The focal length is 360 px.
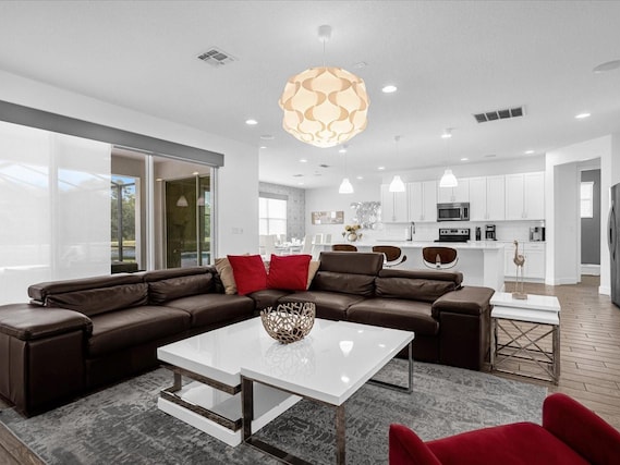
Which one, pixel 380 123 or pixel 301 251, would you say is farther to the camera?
pixel 301 251

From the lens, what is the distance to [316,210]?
40.1ft

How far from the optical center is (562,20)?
2.65 m

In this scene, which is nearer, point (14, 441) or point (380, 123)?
point (14, 441)

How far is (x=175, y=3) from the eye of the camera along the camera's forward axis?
250 centimetres

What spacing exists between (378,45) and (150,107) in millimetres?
3038

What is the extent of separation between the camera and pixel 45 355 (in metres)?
2.24

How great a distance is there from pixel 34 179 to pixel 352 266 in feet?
11.7

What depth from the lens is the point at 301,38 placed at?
9.61ft

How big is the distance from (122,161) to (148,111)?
2.51 ft

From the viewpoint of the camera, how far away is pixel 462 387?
2.54 metres

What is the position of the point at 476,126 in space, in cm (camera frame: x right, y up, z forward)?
(252, 159, 539)

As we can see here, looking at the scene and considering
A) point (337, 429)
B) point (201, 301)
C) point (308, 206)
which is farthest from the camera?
point (308, 206)

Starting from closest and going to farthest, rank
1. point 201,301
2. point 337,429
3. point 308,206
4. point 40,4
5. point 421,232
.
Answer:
point 337,429 < point 40,4 < point 201,301 < point 421,232 < point 308,206

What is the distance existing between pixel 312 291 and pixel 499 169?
20.3ft

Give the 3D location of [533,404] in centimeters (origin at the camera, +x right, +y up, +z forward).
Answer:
(143, -111, 229)

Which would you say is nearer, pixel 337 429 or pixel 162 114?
pixel 337 429

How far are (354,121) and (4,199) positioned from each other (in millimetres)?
3623

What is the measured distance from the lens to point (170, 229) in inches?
217

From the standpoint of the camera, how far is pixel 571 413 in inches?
46.2

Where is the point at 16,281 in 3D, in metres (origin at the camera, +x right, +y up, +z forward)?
(-3.06, -0.51, 3.76)

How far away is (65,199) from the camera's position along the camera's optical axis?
4.07 metres

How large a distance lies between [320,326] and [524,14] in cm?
272
